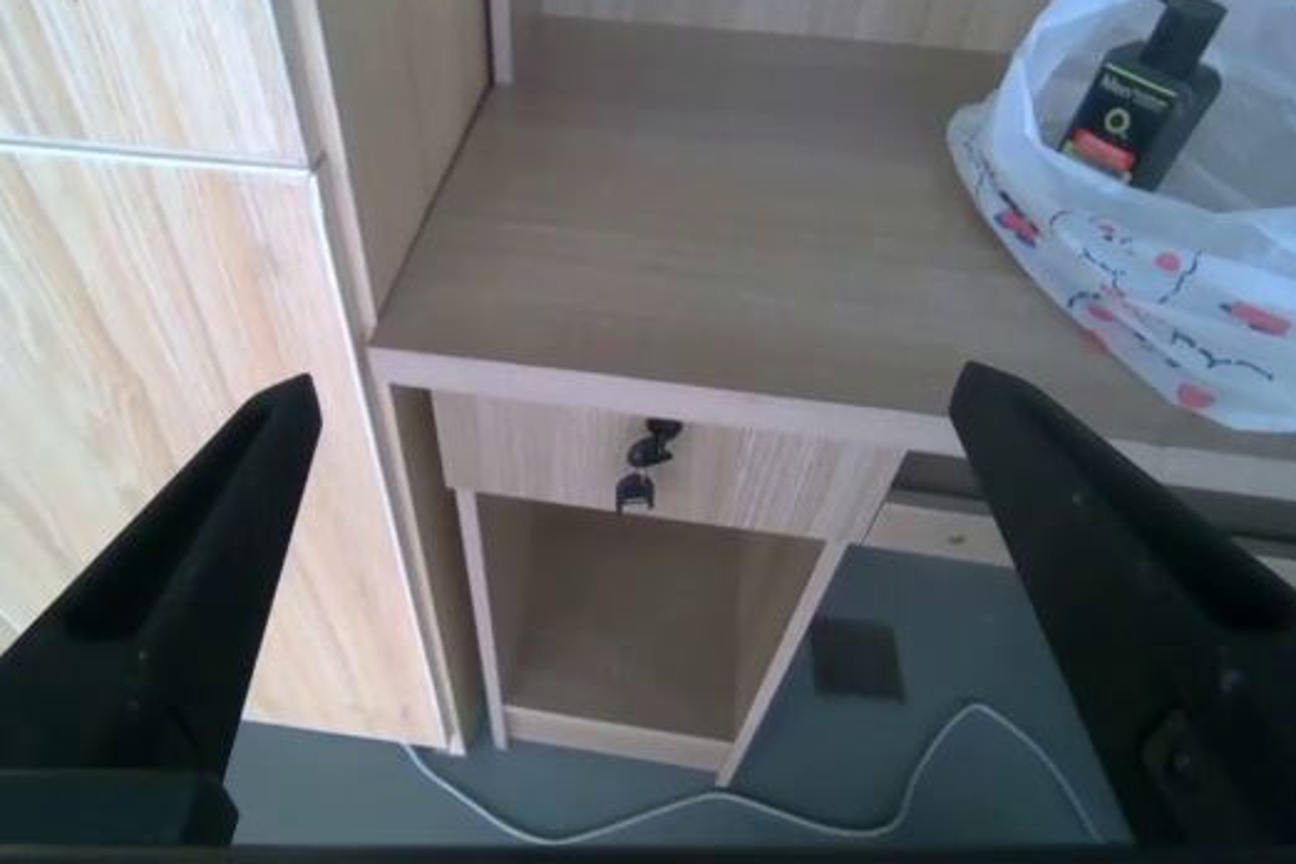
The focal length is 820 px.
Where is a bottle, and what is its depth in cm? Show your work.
Position in the image: (1155, 85)
Edges: (1106, 60), (1203, 110)
Span in the image = √((1203 - 1106)² + (110 - 60)²) = 109 px
True span ≈ 6.5 cm
Distance = focal length × true span / span in the image = 820 × 6.5 / 109 = 48.9 cm
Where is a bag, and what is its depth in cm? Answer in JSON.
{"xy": [1192, 269], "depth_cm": 42.1}
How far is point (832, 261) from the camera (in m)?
0.532
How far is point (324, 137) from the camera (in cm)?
39.9
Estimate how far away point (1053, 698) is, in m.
1.089
